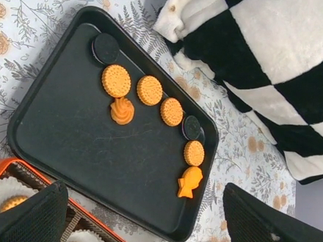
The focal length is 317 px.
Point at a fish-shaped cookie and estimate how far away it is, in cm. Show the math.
Pixel: (191, 182)
Endpoints: (181, 196), (196, 166)
Size in pixels = √((196 − 181)² + (196 − 166)²) = 34 px
True size ≈ 6.0 cm
Depth = focal length × true size / size in pixels = 317 × 6.0 / 34 = 55.9 cm
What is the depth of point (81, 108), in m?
0.43
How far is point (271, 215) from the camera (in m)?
0.10
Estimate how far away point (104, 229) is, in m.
0.39
